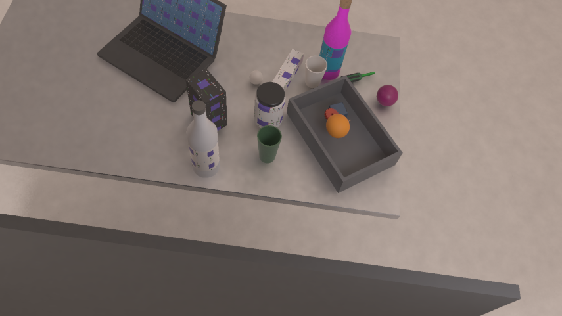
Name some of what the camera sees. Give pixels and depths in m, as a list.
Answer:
- box [210, 95]: 1.280 m
- laptop [168, 41]: 1.556 m
- ball [387, 95]: 1.464 m
- bottle [336, 40]: 1.386 m

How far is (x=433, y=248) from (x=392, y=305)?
4.576ft

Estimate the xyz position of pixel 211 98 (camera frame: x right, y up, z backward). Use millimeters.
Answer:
(-181, 156, -1275)

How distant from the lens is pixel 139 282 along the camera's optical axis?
891 millimetres

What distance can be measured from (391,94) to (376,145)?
165 mm

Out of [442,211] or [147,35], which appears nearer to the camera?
[147,35]

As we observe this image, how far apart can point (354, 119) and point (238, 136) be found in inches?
14.11

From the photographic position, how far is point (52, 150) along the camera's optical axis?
1356 mm

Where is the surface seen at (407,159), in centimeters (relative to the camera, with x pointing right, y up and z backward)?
(60.9, -0.9, -231.9)

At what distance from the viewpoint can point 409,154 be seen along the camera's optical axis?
233.3 cm

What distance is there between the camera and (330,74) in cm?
152.3

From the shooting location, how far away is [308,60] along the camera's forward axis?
1477mm

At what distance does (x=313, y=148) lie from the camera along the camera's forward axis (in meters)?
1.395

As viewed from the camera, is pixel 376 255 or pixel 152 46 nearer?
pixel 152 46

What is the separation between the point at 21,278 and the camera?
0.986 m

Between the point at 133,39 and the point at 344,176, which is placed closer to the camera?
the point at 344,176

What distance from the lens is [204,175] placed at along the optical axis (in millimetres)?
1338

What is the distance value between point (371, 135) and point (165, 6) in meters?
0.756
